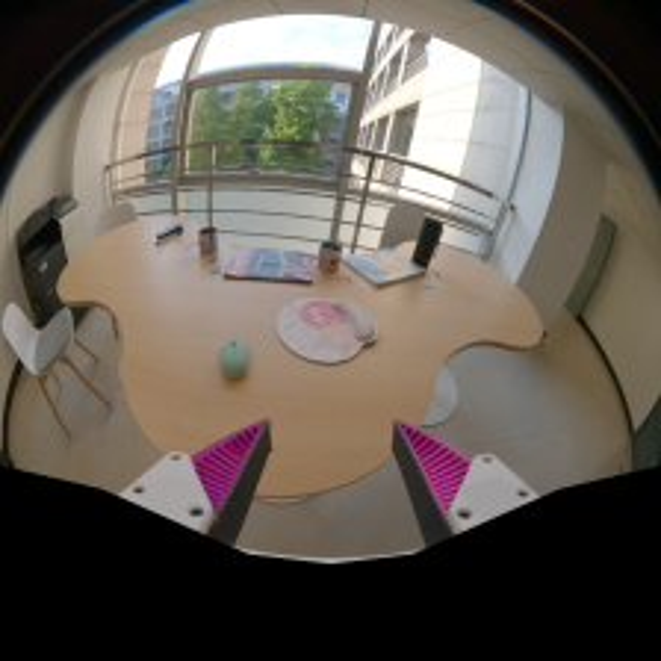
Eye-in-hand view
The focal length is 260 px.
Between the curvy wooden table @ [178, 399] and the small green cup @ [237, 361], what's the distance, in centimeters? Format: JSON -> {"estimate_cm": 14.2}
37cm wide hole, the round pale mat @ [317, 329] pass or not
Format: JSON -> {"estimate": true}
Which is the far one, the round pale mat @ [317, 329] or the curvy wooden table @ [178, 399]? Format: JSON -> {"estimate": "round pale mat"}
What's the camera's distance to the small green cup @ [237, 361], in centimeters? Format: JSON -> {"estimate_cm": 46.8}
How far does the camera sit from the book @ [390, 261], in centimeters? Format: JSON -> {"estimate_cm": 96.3}
